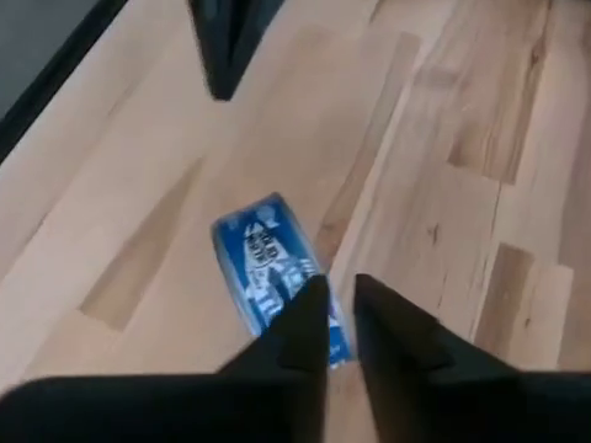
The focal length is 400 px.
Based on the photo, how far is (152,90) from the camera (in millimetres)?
293

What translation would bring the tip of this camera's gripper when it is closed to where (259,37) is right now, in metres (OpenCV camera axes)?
(-0.031, -0.105, 0.080)

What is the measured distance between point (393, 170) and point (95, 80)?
8.89 inches

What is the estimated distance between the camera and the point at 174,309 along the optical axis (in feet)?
0.76

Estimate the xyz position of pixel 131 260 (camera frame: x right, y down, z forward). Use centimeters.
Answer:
(-9.9, 2.3, 24.4)

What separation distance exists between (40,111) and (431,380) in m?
0.32

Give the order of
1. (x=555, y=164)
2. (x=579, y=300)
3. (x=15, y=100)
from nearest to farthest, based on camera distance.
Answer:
1. (x=579, y=300)
2. (x=555, y=164)
3. (x=15, y=100)

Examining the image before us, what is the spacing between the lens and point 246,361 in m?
0.06

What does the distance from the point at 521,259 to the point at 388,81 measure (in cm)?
15.0

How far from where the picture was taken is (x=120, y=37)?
313 millimetres

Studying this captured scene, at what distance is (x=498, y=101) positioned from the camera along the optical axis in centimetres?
27.5

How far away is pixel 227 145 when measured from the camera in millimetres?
272

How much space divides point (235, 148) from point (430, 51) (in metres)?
0.16

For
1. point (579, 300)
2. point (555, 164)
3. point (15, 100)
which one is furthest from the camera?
point (15, 100)

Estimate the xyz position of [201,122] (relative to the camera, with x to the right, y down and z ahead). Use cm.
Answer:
(-6.5, -6.9, 28.0)

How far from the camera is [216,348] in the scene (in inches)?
8.77

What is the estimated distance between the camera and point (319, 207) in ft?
0.82

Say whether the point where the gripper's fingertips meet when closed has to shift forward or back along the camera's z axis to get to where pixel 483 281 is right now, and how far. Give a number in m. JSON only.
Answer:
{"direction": "forward", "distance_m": 0.120}

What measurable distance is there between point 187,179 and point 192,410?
24.0cm

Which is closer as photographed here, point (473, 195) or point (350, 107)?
point (473, 195)

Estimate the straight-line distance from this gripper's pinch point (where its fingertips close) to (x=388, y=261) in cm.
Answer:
13.4

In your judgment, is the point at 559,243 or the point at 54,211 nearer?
the point at 559,243

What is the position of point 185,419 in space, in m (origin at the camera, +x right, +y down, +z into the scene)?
(-0.010, 0.018, 0.036)

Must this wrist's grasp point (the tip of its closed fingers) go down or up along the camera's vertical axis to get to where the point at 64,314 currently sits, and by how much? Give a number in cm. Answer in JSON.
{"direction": "down", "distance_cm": 3.5}

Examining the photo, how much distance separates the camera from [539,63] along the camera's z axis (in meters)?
0.28

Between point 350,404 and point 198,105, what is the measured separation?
217 millimetres
